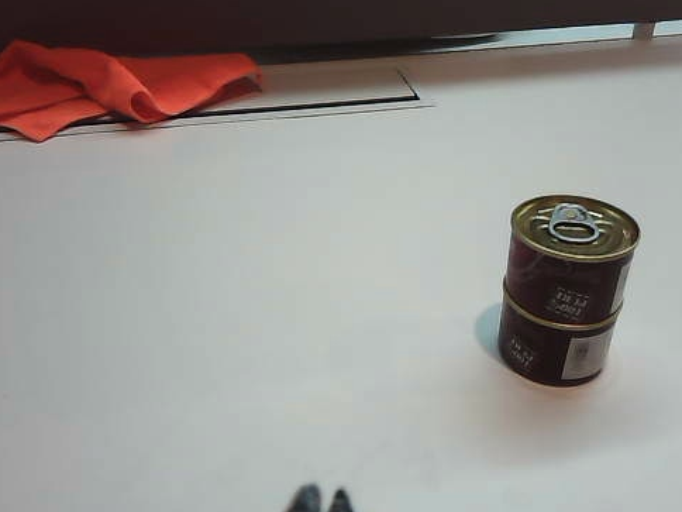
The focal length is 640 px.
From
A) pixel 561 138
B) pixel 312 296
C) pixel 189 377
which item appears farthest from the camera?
pixel 561 138

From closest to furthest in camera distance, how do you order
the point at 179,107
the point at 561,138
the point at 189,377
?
1. the point at 189,377
2. the point at 561,138
3. the point at 179,107

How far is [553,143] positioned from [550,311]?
0.284 metres

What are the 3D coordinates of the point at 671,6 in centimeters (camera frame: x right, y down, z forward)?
(38.1, -28.8, 71.8)

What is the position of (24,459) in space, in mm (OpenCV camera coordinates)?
(-130, 84, 275)

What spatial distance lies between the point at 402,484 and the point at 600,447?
0.086 m

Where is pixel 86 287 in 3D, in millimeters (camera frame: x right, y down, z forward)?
(-143, 18, 374)

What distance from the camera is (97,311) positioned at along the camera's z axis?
35.6cm

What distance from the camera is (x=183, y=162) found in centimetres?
50.7

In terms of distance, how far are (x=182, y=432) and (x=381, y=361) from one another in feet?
0.314

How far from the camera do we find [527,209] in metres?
0.289

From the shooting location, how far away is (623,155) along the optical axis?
49.1 cm

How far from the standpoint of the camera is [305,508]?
24.8 cm

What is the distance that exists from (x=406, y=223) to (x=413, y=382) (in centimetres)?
14.5

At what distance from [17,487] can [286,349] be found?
0.410 ft

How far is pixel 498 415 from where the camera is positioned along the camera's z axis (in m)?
0.280

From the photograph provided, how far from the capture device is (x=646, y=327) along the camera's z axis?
324 millimetres

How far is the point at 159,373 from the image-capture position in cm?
31.3

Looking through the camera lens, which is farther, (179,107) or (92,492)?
(179,107)

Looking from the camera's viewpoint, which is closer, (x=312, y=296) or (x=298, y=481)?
(x=298, y=481)

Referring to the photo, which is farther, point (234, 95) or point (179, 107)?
point (234, 95)

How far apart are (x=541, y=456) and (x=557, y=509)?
0.082 feet

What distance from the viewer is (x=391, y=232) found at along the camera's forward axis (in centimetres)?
41.1
